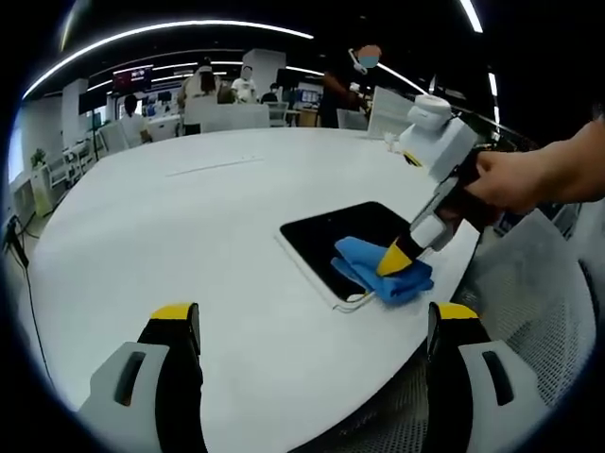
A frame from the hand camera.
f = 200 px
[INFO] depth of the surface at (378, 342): 17 centimetres.
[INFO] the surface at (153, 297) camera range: 17 centimetres.
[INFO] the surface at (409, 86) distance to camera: 361 centimetres.
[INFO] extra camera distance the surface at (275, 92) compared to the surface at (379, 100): 233 centimetres.
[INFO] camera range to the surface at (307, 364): 15 centimetres.
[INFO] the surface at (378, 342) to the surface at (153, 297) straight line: 26 centimetres.
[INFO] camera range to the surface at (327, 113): 157 centimetres.
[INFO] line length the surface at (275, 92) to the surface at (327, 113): 265 centimetres.
